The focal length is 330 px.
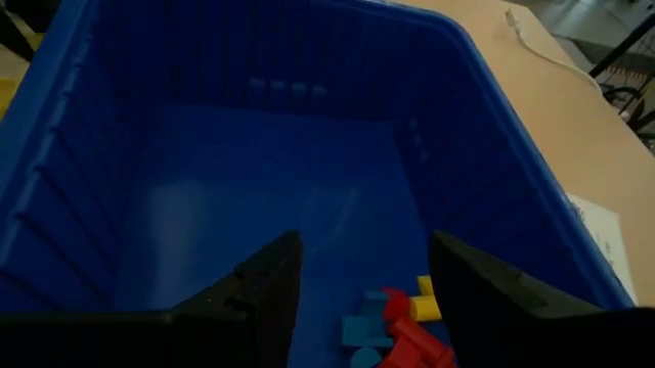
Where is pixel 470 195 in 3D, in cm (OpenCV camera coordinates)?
(17.1, 1.2, 40.6)

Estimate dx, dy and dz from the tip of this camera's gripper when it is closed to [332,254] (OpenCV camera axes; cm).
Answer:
(-0.8, 7.0, 32.5)

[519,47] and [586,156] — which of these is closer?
[586,156]

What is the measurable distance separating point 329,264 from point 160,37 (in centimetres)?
34.9

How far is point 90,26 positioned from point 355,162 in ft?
1.200

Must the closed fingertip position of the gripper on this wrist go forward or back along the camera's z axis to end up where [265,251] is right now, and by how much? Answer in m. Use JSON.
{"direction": "back", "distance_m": 0.025}

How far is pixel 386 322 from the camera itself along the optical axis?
393mm

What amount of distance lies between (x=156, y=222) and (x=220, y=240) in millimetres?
77

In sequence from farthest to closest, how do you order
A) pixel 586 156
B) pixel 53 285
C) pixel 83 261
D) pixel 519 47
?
pixel 519 47
pixel 586 156
pixel 83 261
pixel 53 285

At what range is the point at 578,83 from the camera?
3.283 ft

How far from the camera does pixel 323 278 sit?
16.25 inches

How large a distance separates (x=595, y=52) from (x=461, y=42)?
361.0 centimetres

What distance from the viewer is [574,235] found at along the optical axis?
0.293 metres

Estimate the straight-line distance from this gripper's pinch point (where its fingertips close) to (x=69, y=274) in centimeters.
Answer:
23.9

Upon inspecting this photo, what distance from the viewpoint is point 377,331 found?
0.375 meters

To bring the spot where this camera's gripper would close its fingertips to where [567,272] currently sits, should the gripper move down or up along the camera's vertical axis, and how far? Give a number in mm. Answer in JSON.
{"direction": "down", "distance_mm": 58}

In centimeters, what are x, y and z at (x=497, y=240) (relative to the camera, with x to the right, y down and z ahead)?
(18.4, 6.0, 36.3)

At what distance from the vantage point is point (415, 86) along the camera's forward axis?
520mm

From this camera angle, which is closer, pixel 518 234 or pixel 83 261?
pixel 83 261

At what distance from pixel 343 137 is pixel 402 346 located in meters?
0.324

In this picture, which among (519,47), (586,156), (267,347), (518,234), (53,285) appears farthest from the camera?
(519,47)

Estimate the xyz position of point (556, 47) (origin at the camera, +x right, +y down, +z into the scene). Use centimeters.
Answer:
(76.1, -46.5, 111.0)

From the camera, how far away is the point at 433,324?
416 mm

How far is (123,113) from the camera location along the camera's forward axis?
14.08 inches

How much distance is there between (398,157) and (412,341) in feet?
0.968

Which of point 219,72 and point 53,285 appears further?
point 219,72

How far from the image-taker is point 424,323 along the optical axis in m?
0.413
